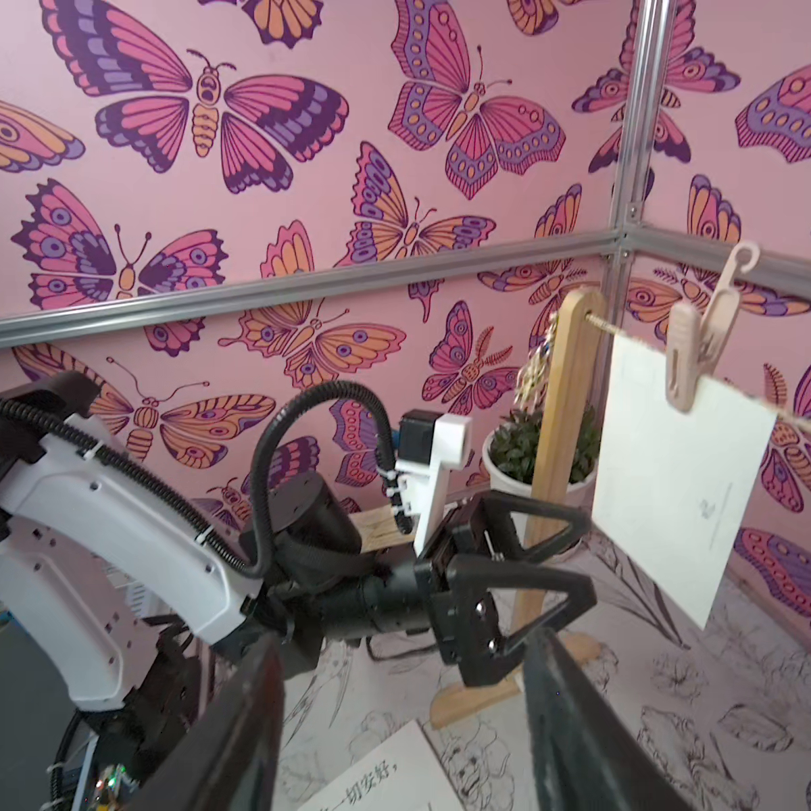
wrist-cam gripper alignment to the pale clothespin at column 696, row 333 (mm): right by 135, then up by 18
